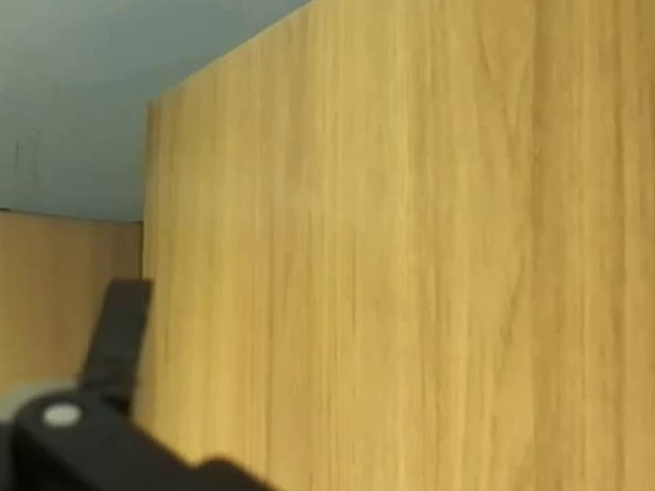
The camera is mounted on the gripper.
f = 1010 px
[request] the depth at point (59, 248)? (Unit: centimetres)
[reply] 48.1 cm.
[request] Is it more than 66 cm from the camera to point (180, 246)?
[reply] No.
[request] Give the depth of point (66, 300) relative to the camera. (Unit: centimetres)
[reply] 48.3 cm.
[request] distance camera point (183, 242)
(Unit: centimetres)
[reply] 47.3 cm.
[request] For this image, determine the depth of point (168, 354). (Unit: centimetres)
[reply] 48.2 cm.
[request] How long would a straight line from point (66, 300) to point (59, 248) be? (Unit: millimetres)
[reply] 26 mm.
